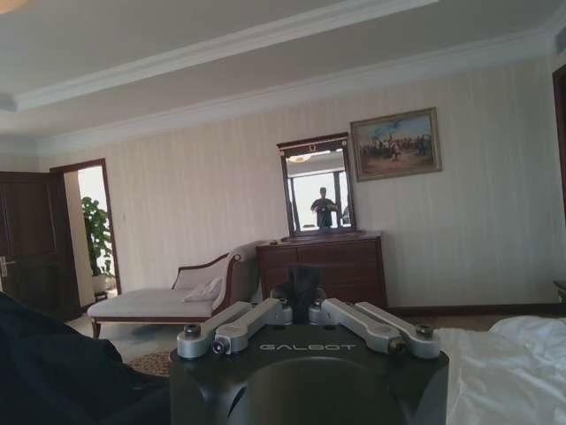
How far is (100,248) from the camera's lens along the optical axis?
16.614 feet

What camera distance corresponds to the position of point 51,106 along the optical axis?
11.207ft

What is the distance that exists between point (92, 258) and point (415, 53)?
5.07 m

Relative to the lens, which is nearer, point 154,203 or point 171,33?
point 171,33

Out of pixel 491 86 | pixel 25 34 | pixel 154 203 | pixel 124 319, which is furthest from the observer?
pixel 154 203

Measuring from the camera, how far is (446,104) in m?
3.17

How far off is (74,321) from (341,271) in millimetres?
3511

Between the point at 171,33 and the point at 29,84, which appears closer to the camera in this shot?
the point at 171,33

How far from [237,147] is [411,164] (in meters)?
1.81

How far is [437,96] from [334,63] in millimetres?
1002

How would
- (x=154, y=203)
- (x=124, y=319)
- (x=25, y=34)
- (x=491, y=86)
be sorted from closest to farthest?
(x=25, y=34)
(x=491, y=86)
(x=124, y=319)
(x=154, y=203)

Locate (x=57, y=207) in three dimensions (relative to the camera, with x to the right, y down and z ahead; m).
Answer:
(-2.942, -0.101, 4.570)

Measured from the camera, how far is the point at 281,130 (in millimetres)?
3644

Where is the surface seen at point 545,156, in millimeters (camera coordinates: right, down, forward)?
(2301, -510, 2968)

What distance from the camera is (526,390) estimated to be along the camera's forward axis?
1.03 metres

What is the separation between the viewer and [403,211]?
3343mm

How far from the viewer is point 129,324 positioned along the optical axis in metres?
4.03

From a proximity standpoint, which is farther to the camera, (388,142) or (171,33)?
(388,142)

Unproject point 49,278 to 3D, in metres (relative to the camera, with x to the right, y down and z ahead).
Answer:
(-2.938, 0.810, 4.401)

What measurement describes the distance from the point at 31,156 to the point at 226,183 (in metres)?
2.80

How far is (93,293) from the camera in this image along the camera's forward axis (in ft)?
16.64

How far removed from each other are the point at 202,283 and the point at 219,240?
517 mm

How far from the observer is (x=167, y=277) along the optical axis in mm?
4162
